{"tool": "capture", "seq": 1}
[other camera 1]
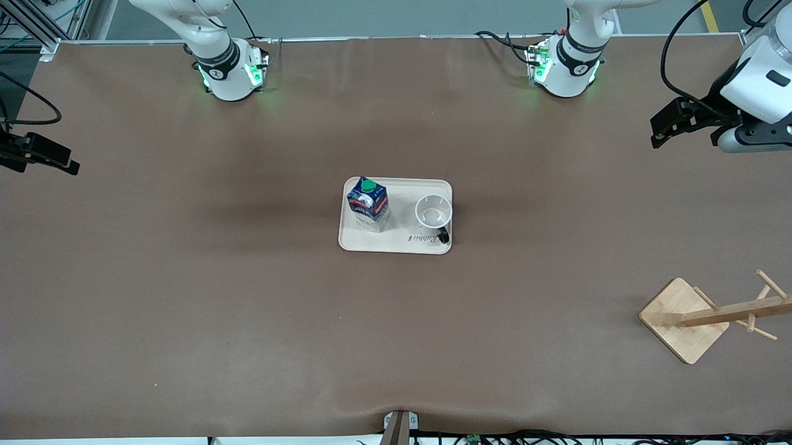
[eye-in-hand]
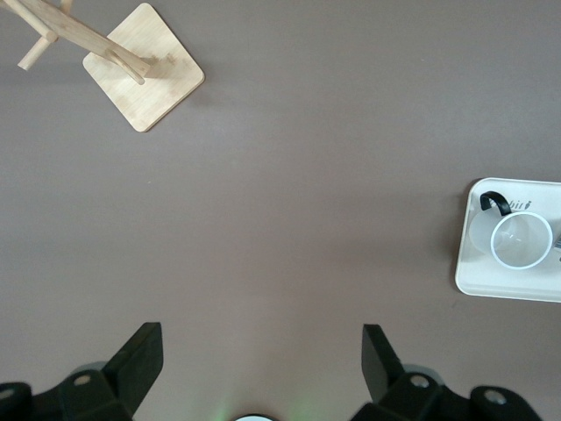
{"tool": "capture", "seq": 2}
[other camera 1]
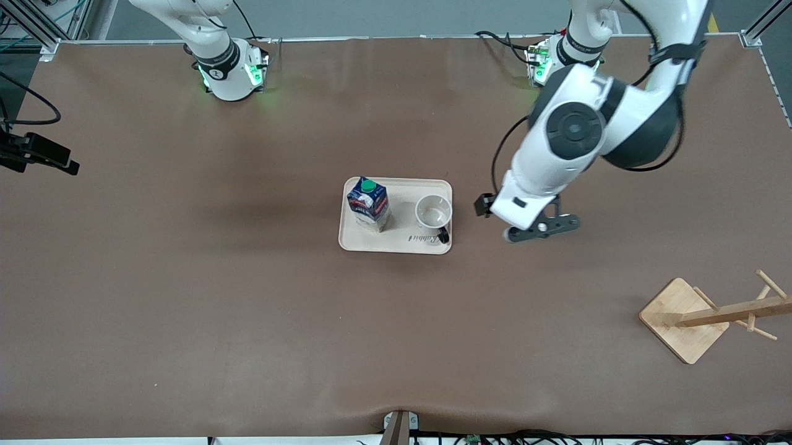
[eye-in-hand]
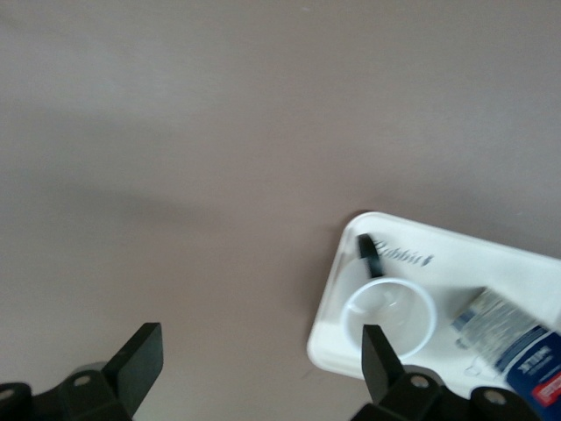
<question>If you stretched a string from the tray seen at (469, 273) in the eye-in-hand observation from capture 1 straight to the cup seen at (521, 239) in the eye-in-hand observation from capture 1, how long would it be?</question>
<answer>The Euclidean distance from the tray seen at (469, 273) in the eye-in-hand observation from capture 1 to the cup seen at (521, 239) in the eye-in-hand observation from capture 1 measures 106 millimetres.</answer>
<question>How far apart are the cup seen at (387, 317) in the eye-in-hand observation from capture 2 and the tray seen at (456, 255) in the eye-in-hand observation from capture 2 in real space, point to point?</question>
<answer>Measured point to point, the cup seen at (387, 317) in the eye-in-hand observation from capture 2 and the tray seen at (456, 255) in the eye-in-hand observation from capture 2 are 113 millimetres apart.</answer>
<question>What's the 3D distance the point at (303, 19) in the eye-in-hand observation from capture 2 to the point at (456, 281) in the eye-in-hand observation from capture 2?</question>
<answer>In the real scene, the point at (303, 19) in the eye-in-hand observation from capture 2 and the point at (456, 281) in the eye-in-hand observation from capture 2 are separated by 355 millimetres, point to point.</answer>
